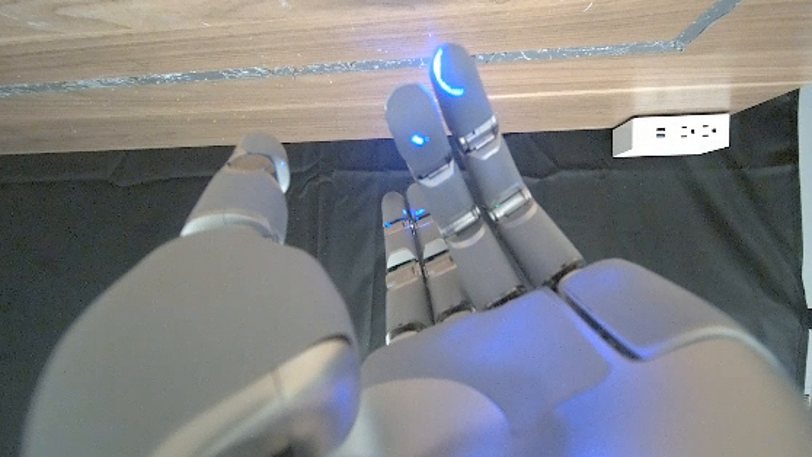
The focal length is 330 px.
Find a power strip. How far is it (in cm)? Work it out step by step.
Location: (675, 134)
Edge pixels: (670, 117), (671, 155)
Apparent size = √((671 - 670)² + (155 - 117)²) = 38 px
Physical size ≈ 5.6 cm
Depth = focal length · physical size / apparent size = 330 · 5.6 / 38 = 48.6 cm
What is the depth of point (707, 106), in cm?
44.7
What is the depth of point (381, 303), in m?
0.571
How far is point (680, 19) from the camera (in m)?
0.247
